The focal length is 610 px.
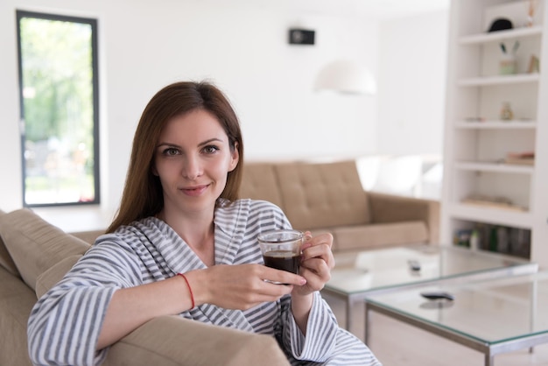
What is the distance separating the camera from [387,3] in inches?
302

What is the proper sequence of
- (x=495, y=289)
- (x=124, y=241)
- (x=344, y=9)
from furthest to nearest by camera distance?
1. (x=344, y=9)
2. (x=495, y=289)
3. (x=124, y=241)

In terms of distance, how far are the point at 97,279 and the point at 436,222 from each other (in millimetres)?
3730

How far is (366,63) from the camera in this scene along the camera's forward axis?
884cm

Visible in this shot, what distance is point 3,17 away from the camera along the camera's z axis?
246 inches

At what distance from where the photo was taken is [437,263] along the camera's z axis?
3.39 metres

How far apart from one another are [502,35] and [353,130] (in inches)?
179

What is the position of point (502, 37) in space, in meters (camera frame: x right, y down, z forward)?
(1.64, -1.04, 4.33)

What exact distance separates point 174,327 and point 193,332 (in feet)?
0.16

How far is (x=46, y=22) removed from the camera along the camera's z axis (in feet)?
22.1

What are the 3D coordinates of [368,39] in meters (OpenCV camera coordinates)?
(1.39, -2.09, 8.87)

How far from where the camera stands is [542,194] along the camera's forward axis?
4.09 meters

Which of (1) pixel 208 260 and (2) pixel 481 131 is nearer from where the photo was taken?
(1) pixel 208 260

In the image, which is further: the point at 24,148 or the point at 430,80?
the point at 430,80

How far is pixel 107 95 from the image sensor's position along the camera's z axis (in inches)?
272

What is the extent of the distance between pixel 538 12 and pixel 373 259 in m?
2.19

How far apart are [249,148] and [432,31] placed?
295 centimetres

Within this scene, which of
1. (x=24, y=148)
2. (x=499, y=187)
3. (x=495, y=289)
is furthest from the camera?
(x=24, y=148)

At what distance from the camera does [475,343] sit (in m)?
2.08

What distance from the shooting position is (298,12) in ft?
26.7

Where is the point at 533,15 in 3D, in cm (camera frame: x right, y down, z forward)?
(182, -117, 425)

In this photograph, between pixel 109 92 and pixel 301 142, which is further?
pixel 301 142

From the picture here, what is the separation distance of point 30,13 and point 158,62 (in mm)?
1470
